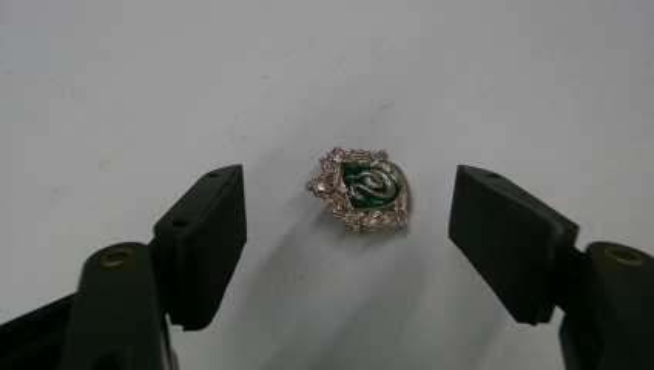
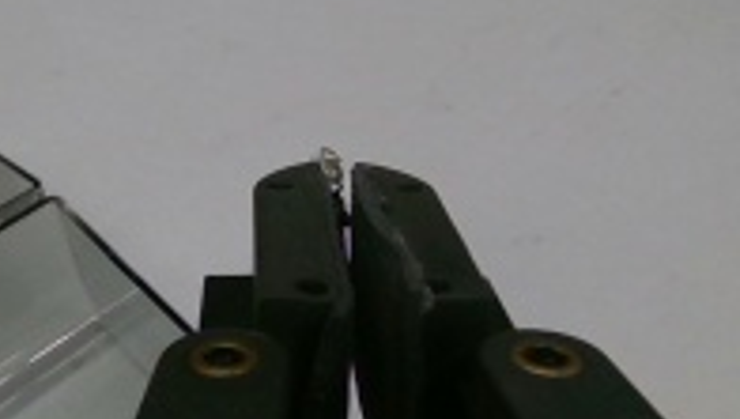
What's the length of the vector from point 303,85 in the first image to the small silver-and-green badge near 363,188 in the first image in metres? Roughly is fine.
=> 0.06
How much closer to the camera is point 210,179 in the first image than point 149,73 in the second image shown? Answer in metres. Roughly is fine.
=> 0.21
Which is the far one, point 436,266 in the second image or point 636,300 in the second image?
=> point 636,300 in the second image
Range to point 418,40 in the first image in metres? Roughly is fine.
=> 0.16
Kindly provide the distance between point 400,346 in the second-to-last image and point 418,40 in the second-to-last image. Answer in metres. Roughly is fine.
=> 0.13
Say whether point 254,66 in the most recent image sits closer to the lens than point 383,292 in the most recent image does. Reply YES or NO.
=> NO.
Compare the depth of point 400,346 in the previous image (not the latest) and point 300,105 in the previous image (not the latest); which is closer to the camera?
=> point 400,346 in the previous image (not the latest)
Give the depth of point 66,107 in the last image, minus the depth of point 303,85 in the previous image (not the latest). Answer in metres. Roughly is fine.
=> 0.13
